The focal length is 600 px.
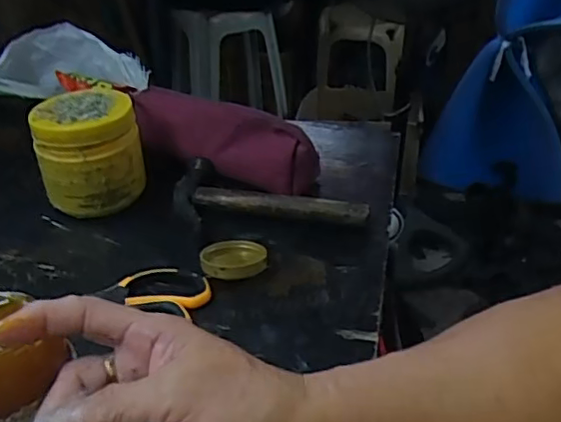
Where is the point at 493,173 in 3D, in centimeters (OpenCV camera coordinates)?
(62.1, -10.9, 173.5)

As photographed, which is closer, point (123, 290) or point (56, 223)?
point (123, 290)

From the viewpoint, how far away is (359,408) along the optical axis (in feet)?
0.949

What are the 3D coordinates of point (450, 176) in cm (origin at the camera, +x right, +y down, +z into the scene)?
(50.1, -10.1, 175.0)

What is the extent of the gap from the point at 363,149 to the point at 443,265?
1003mm

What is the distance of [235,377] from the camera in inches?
10.79

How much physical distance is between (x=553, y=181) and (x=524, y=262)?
27.0cm

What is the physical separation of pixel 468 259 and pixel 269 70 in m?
1.046

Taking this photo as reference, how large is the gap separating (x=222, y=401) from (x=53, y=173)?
35.3 cm

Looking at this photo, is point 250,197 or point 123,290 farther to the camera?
point 250,197

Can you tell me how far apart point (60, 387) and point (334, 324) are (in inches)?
8.91

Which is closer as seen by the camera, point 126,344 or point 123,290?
point 126,344

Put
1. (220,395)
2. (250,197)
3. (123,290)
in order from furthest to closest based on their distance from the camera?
(250,197) > (123,290) > (220,395)

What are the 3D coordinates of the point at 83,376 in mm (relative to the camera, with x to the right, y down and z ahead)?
(-97, 81, 293)

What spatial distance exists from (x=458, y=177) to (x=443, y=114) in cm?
21.1

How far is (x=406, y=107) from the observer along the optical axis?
1.499 metres

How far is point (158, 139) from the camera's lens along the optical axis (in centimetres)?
63.2

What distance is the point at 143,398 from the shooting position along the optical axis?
0.861ft

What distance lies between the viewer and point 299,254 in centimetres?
53.1

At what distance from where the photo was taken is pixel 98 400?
0.275 metres

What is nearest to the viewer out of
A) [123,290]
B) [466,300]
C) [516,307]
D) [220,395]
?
[220,395]

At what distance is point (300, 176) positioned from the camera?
59.2 centimetres

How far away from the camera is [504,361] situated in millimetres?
320
